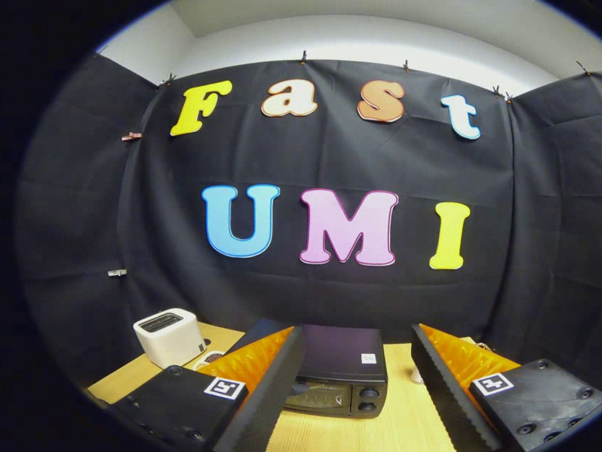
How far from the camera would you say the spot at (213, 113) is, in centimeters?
Around 92.5 cm.
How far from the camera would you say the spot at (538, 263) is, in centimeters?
Around 57.5 cm.
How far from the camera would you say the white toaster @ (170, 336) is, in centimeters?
Around 47.3 cm.
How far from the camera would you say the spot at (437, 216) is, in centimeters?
Around 77.0 cm.
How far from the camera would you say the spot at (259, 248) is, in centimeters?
Around 86.4 cm.
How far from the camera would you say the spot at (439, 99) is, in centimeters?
Around 78.1 cm.
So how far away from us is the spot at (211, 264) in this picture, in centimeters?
I'd estimate 89.0 cm.
